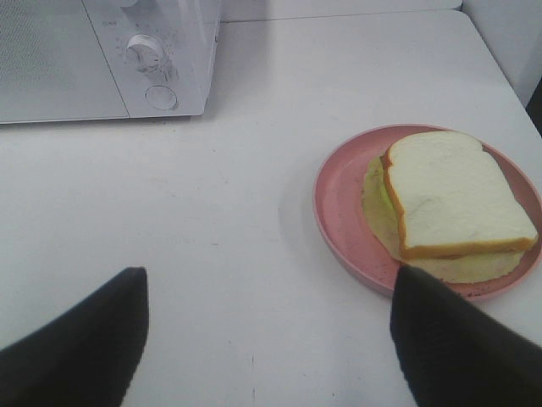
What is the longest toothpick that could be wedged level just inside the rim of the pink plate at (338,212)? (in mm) 193
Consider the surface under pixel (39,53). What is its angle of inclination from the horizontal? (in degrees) 90
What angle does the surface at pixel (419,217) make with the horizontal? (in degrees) 5
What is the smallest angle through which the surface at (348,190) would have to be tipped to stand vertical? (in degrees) 88
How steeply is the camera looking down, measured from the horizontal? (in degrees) 52
